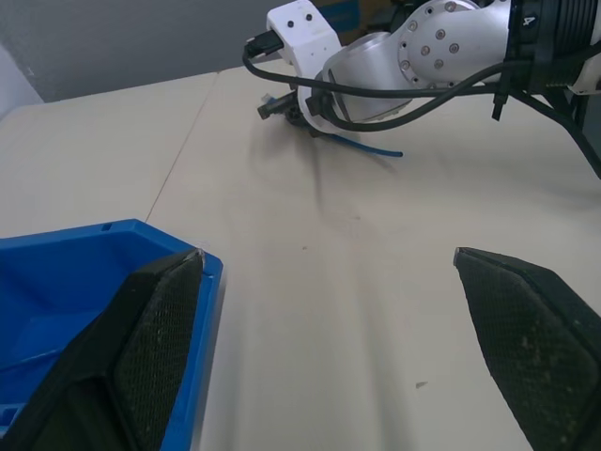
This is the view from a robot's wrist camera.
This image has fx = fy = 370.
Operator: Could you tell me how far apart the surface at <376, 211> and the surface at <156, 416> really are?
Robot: 27.7 centimeters.
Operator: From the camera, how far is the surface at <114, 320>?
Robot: 6.4 centimeters.
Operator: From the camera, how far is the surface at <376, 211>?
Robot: 32.4 centimeters.
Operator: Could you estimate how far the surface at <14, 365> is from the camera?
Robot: 25.2 centimeters.
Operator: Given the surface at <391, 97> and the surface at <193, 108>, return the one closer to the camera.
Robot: The surface at <391, 97>.
